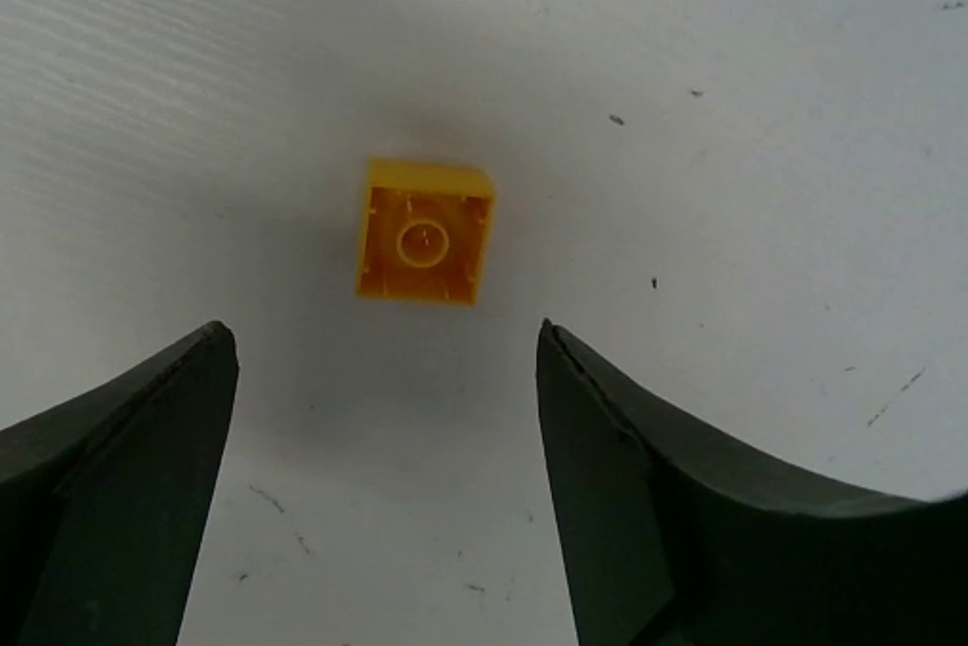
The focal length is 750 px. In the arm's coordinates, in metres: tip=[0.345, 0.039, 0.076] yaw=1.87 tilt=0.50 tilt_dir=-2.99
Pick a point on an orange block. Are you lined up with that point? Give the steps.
Orange block: at (426, 220)
Where the gripper would land: (378, 255)
Offset right in the picture ≈ 0.012 m
Offset up in the picture ≈ 0.010 m
Picture right, in the arm's axes = (cos(yaw), sin(yaw)) = (cos(1.87), sin(1.87)) = (-0.295, 0.956)
Picture up, in the arm's axes = (-sin(yaw), cos(yaw)) = (-0.956, -0.295)
Move = offset right × picture right + offset up × picture up = 0.012 × (-0.295, 0.956) + 0.010 × (-0.956, -0.295) = (-0.013, 0.009) m
New position = tip + move = (0.345, 0.039) + (-0.013, 0.009) = (0.332, 0.048) m
Length of the move = √((-0.013)² + 0.009²) = 0.016 m
Lined up (within 0.02 m)? 0.016 < 0.02, so yes
